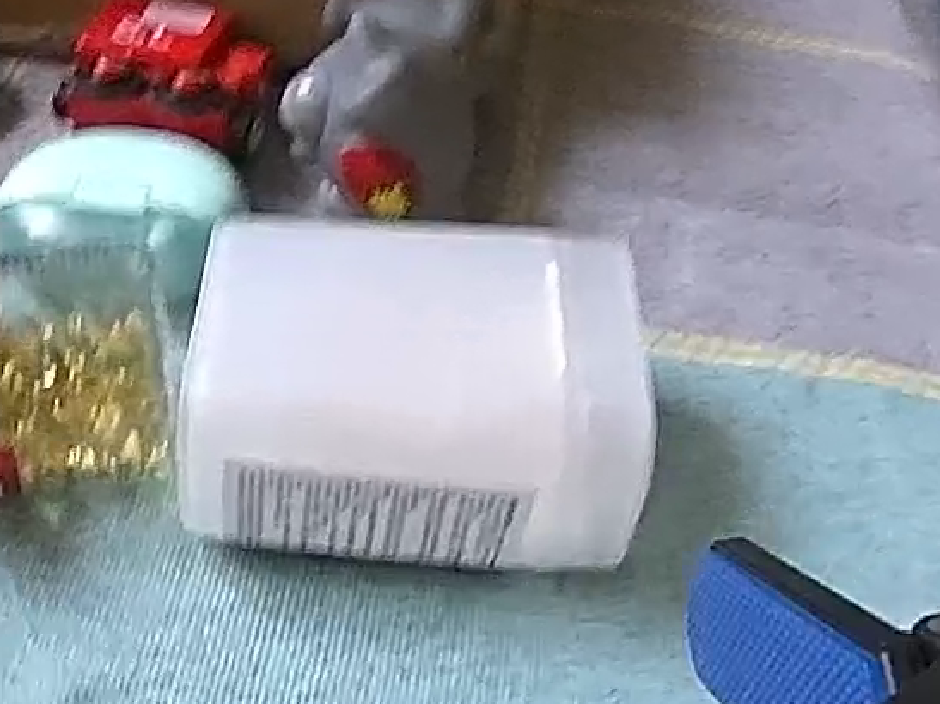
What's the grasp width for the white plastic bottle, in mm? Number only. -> 83
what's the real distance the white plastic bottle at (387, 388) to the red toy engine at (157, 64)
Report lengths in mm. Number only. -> 132
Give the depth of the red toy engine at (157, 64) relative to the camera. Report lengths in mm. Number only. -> 321
